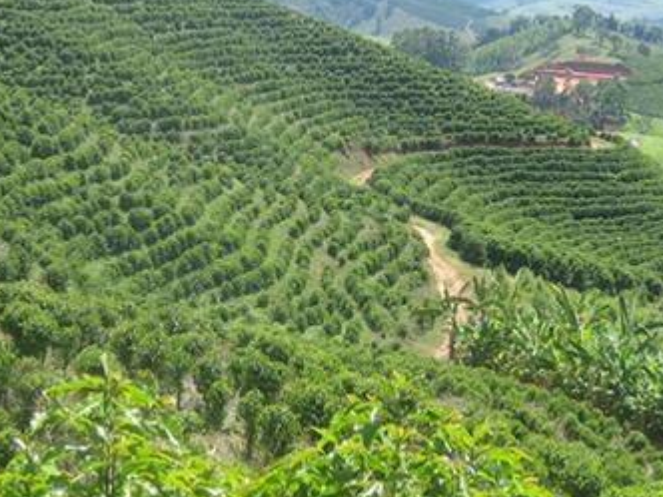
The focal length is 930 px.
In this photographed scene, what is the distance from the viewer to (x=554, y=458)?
2601cm

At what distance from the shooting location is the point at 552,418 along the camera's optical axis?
108ft

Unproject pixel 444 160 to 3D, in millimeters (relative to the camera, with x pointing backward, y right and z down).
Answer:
(-70006, 8289, -6510)

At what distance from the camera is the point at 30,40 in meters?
56.4

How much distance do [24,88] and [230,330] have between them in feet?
93.8

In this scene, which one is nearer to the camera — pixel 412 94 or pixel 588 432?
pixel 588 432

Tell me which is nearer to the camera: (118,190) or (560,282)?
(118,190)

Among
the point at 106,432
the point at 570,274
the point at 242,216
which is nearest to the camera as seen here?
the point at 106,432

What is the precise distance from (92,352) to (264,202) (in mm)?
30988

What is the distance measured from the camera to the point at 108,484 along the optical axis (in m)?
3.72

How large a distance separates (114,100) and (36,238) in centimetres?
2015

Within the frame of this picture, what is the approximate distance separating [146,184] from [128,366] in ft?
75.0

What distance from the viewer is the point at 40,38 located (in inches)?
2248

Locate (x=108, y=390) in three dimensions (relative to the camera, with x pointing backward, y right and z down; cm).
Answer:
(-389, -94, 60)

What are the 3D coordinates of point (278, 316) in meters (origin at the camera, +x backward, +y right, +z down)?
(-40.99, -2.35, 2.99)

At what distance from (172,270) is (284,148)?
837 inches

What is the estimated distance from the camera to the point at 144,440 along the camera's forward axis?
12.8ft

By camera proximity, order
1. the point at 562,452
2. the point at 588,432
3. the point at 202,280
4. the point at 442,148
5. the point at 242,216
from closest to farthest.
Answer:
the point at 562,452, the point at 588,432, the point at 202,280, the point at 242,216, the point at 442,148

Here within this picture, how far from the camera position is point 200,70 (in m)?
65.3

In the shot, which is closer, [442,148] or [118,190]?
[118,190]

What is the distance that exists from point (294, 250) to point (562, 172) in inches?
1251

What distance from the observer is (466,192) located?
66.9 metres

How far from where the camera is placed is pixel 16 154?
4202 cm
